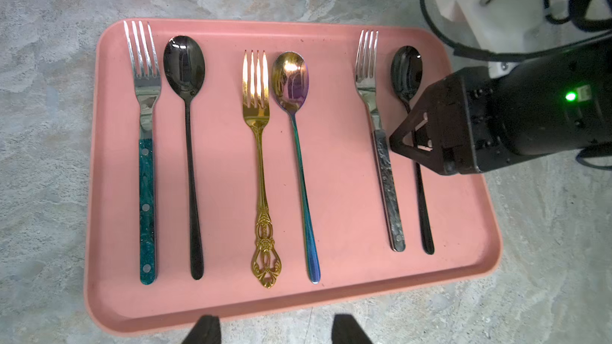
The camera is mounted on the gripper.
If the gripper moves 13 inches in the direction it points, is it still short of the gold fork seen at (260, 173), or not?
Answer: no
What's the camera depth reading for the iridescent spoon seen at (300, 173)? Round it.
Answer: 10 inches
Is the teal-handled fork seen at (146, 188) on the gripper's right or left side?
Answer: left
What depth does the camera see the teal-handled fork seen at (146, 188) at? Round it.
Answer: 9 inches
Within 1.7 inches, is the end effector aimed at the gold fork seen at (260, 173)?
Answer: yes
